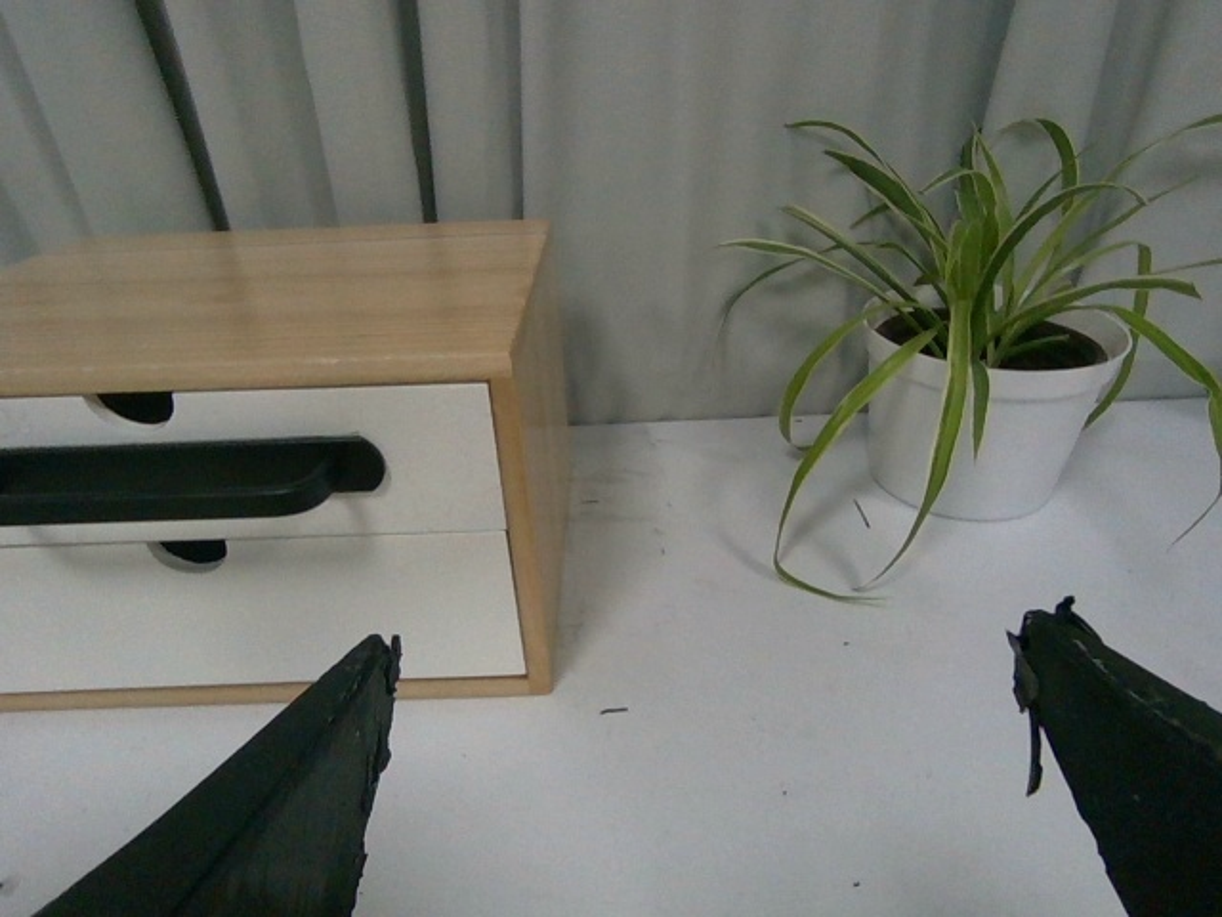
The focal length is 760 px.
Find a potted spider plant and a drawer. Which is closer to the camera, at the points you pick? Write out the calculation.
Potted spider plant: pixel (982, 325), depth ≈ 52.5 cm
Drawer: pixel (96, 616), depth ≈ 39.9 cm
Compare the depths: 39.9 < 52.5
Closer to the camera: drawer
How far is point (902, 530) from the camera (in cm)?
55.5
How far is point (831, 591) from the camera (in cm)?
50.2
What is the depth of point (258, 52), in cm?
50.1
